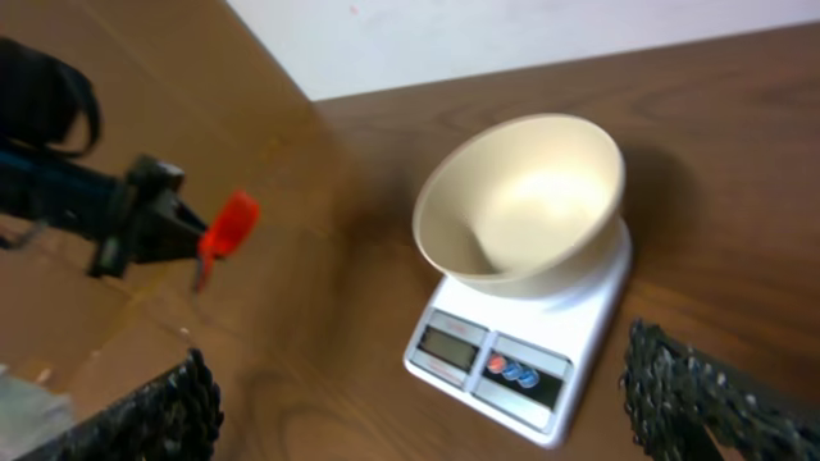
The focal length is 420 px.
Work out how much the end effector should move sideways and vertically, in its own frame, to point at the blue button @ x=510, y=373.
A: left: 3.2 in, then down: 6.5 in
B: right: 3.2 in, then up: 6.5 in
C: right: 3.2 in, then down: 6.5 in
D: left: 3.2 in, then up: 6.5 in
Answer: C: right: 3.2 in, then down: 6.5 in
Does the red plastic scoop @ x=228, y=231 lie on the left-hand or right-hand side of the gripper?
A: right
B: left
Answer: B: left
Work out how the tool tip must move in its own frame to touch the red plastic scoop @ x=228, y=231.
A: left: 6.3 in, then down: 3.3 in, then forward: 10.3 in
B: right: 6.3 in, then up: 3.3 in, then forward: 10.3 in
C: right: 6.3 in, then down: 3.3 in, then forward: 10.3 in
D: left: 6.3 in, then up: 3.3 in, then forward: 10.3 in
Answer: A: left: 6.3 in, then down: 3.3 in, then forward: 10.3 in
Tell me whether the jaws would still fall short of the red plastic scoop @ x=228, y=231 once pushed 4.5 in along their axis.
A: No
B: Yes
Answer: B: Yes
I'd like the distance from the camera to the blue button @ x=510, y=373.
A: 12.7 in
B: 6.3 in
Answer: A: 12.7 in
